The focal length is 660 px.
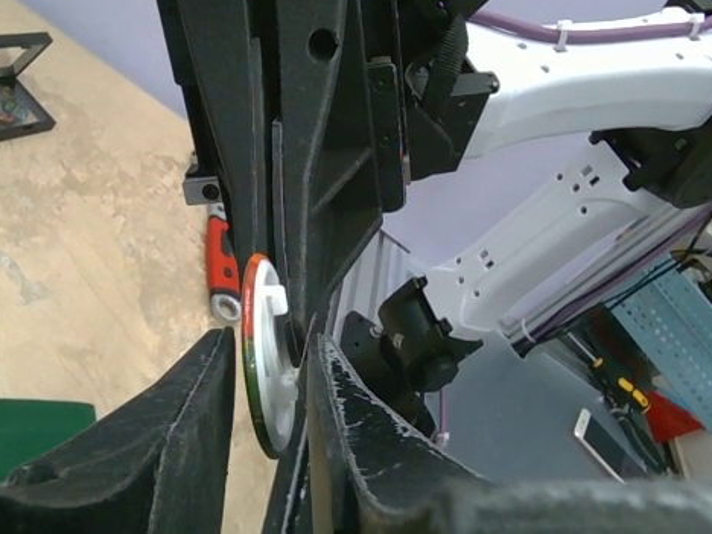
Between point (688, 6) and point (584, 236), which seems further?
point (584, 236)

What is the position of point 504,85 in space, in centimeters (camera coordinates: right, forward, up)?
(7.6, 34.3, 9.4)

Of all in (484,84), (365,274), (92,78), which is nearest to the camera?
(484,84)

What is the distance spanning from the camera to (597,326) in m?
1.13

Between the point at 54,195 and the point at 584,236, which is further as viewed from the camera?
the point at 54,195

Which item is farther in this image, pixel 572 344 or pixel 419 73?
pixel 572 344

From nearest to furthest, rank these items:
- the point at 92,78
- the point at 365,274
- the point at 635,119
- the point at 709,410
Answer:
the point at 635,119 → the point at 92,78 → the point at 365,274 → the point at 709,410

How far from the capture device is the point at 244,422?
0.57 meters

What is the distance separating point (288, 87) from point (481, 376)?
2.410 feet

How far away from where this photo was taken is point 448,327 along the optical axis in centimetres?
58.3

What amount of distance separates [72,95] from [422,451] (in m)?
0.70

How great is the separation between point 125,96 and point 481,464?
582mm

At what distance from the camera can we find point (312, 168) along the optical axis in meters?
0.17

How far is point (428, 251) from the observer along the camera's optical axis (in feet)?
3.09

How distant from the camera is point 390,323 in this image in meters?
0.62

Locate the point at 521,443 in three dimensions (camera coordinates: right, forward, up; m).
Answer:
(0.197, 0.821, -0.212)

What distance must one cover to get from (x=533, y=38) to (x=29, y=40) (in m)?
0.45

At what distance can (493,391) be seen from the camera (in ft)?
2.80

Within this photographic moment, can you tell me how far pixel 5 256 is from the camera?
505mm

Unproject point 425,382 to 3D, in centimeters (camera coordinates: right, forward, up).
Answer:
(6.2, 61.1, -10.4)

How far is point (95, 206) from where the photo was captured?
23.77 inches

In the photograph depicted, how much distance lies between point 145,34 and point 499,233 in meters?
0.51

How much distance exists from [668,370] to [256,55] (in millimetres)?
1095
